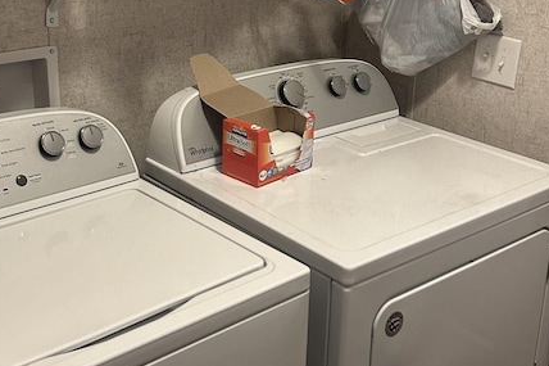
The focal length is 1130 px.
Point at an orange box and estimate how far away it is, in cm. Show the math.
Location: (254, 127)
Opposite edges: (190, 59), (295, 171)
Size in pixels = √((295 − 190)² + (171 − 59)²) = 154 px
Physical size ≈ 32.8 cm
Depth = focal length × physical size ÷ size in pixels = 1130 × 32.8 ÷ 154 = 240.7 cm
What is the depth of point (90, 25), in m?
2.452
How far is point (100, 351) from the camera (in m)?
1.762
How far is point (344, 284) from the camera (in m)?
2.030
